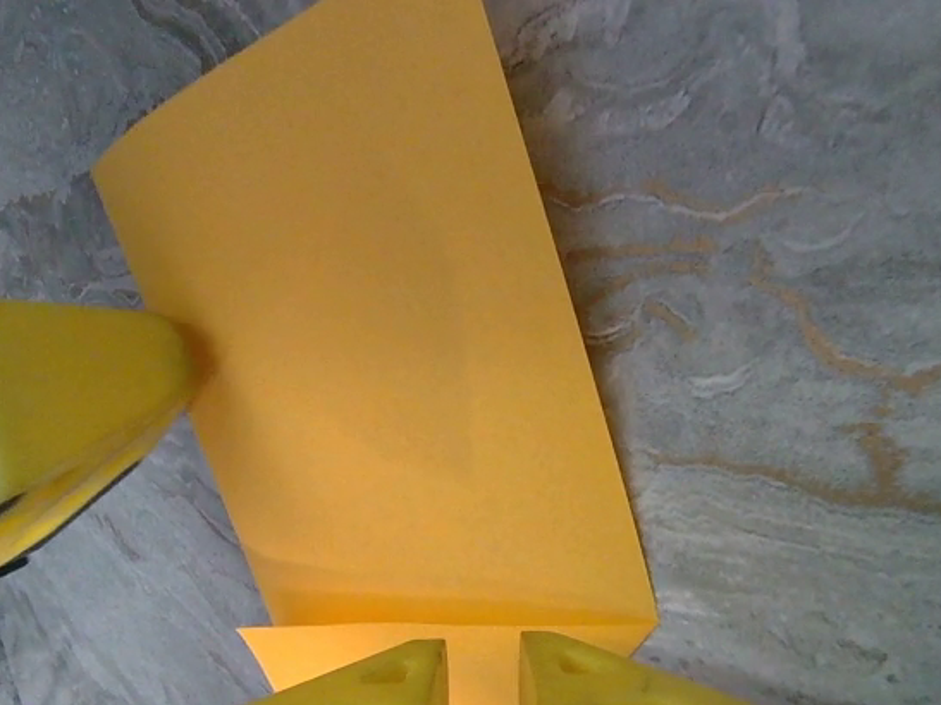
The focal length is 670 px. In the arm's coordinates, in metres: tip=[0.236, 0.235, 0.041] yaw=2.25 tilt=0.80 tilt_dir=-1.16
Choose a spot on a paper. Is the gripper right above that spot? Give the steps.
Paper: pixel (327, 207)
Spot straight below the gripper: (586, 603)
Offset right in the image ≈ -0.045 m
Offset up in the image ≈ 0.063 m
Image right, in the arm's axes = (cos(yaw), sin(yaw)) = (cos(2.25), sin(2.25)) = (-0.628, 0.778)
Image up, in the arm's axes = (-sin(yaw), cos(yaw)) = (-0.778, -0.628)
Move = offset right * image right + offset up * image up = -0.045 * (-0.628, 0.778) + 0.063 * (-0.778, -0.628) = (-0.021, -0.075) m
New position = tip + move = (0.236, 0.235) + (-0.021, -0.075) = (0.215, 0.160) m
Length of the move = sqrt((-0.021)^2 + (-0.075)^2) = 0.078 m
Lined up (within 0.02 m)? 0.078 >= 0.02, so no
